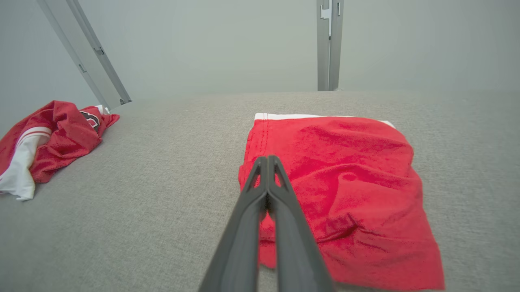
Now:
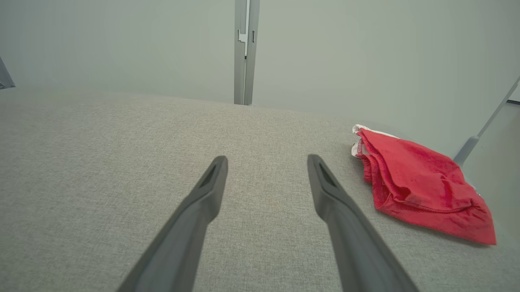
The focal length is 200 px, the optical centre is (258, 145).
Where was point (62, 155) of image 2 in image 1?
[178, 162]
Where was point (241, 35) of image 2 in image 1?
[324, 10]
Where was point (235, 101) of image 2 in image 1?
[319, 88]
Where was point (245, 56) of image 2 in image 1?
[329, 37]
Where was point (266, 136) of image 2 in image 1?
hidden
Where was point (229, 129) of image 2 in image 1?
hidden
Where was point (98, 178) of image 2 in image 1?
[213, 186]
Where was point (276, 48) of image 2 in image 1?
[368, 17]
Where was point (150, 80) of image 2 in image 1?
[232, 79]
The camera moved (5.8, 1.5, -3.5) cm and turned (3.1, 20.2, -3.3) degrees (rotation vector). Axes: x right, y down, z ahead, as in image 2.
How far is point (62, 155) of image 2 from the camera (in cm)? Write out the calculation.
In image 1: (178, 162)
Lens distortion: too large to triangulate
Depth by eye: about 26.1 cm
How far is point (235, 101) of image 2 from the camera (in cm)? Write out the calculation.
In image 1: (319, 88)
Lens distortion: small
Without the rotation = (319, 88) rotated by (-3.1, -20.2, 3.3) degrees = (249, 103)
Disparity in x = 249 - 235 = 14 px
Pixels from centre = 249 - 258 = -9 px
Depth = (focal length * move right - pixels from centre * move ahead) / disparity = (200 * 5.8 - (-9) * (-3.5)) / 14 = (1160 - 31.5) / 14 = 1128.5 / 14 = 80.6 cm
